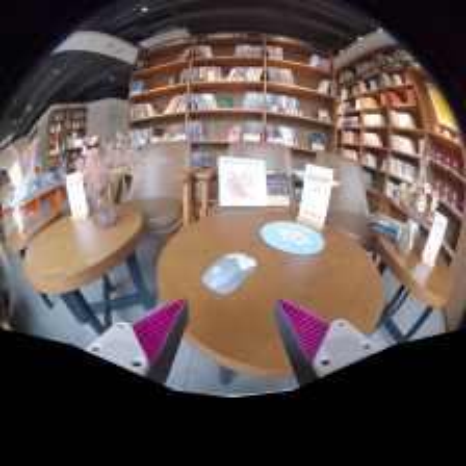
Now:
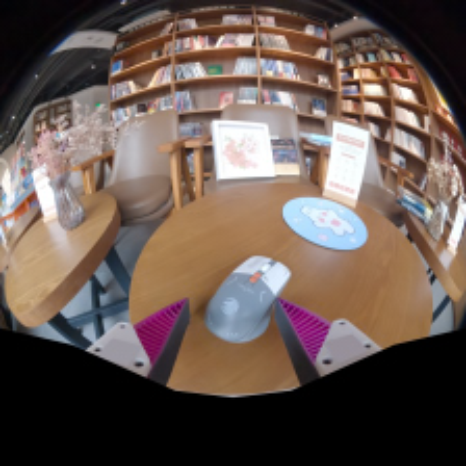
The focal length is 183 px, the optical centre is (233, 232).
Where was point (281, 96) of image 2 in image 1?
[284, 132]
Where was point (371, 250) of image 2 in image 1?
[322, 256]
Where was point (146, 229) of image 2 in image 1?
[154, 243]
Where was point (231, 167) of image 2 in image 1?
[232, 196]
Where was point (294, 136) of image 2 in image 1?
[287, 171]
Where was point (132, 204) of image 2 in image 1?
[148, 219]
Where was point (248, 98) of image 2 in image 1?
[253, 133]
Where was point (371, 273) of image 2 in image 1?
[317, 269]
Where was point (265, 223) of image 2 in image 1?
[247, 236]
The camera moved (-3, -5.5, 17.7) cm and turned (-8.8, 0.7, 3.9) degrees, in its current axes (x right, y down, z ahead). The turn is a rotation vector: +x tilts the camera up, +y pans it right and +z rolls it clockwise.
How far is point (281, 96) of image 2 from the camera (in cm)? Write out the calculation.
Match in image 1: (284, 132)
Lens distortion: too large to triangulate
Depth by eye ≈ 139.5 cm
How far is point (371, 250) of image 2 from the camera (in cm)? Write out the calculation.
Match in image 1: (322, 256)
Lens distortion: too large to triangulate
Depth by eye ≈ 27.5 cm
